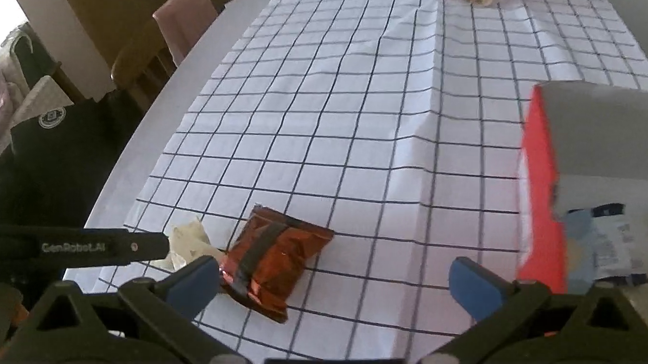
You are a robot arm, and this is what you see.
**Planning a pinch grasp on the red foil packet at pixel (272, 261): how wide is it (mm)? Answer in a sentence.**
Measured across, the red foil packet at pixel (272, 261) comes to 62 millimeters.

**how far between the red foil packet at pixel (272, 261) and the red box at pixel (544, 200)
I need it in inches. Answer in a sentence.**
Measured in 3D, the distance from the red foil packet at pixel (272, 261) to the red box at pixel (544, 200) is 8.0 inches.

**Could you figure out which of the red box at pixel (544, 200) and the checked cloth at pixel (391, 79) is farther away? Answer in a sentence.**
Comparing how far the red box at pixel (544, 200) and the checked cloth at pixel (391, 79) are from the camera, the farther is the checked cloth.

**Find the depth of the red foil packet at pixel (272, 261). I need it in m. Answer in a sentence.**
Relative to the camera, the red foil packet at pixel (272, 261) sits at a depth of 0.275 meters.

